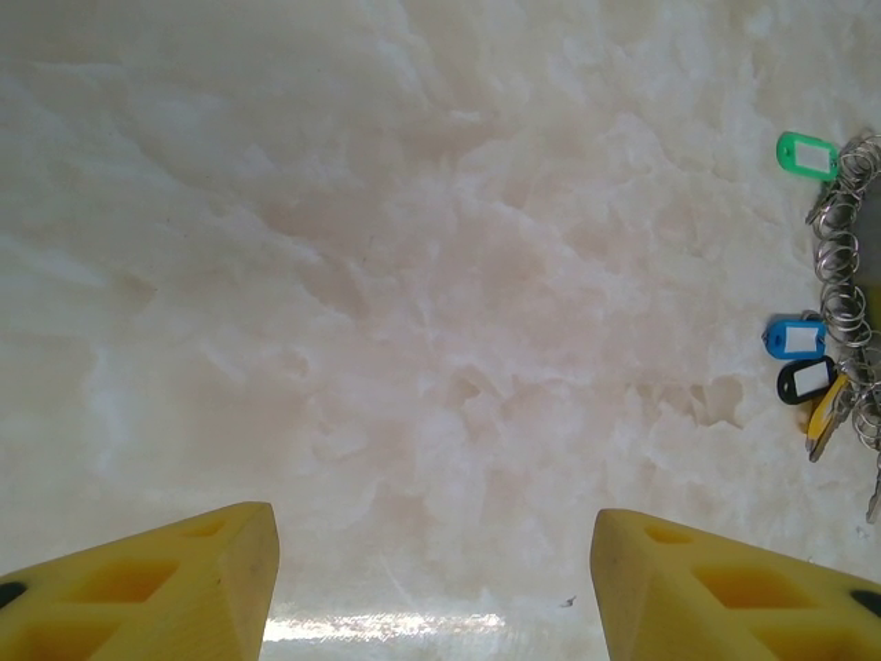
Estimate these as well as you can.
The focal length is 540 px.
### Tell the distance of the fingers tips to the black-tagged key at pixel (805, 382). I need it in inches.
11.9 inches away.

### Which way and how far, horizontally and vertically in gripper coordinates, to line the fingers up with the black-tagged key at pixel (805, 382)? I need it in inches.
Move 8.4 inches to the right and 3.4 inches down.

